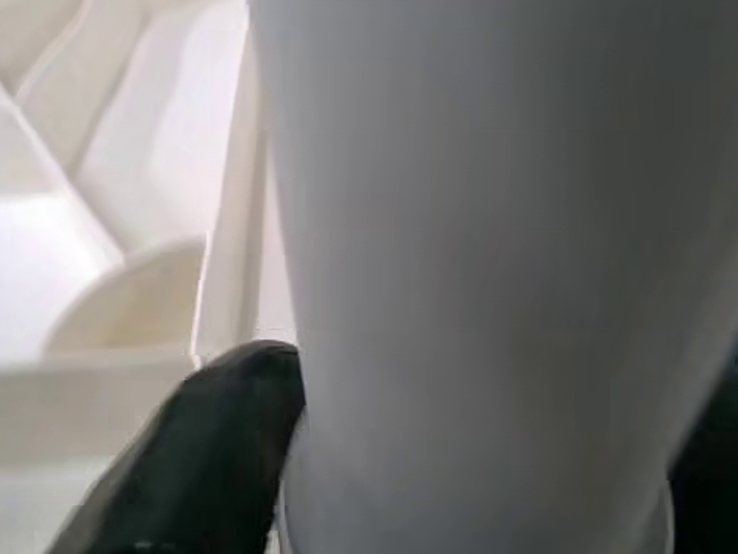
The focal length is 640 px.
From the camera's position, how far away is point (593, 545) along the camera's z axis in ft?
0.186

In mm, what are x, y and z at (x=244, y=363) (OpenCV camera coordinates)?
(-15, 10, 77)

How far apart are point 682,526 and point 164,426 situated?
0.057 meters

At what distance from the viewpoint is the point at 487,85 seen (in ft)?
0.131

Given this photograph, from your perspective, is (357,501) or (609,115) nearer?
(609,115)

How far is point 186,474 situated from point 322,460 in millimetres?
13

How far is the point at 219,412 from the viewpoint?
0.223ft

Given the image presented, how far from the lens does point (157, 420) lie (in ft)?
0.224

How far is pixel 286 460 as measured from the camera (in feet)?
0.241

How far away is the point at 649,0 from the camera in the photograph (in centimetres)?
3.4

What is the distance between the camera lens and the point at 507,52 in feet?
0.126

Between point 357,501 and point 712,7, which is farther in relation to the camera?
point 357,501

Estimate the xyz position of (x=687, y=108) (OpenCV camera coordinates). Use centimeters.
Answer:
(2.0, -1.0, 3.8)

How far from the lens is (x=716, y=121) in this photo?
3.9 cm

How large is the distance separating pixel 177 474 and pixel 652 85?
5.2 cm

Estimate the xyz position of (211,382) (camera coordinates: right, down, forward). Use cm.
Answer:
(-1.8, 1.2, 7.3)

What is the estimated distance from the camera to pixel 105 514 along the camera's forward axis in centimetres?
5.9

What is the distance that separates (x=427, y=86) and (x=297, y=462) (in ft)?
0.148
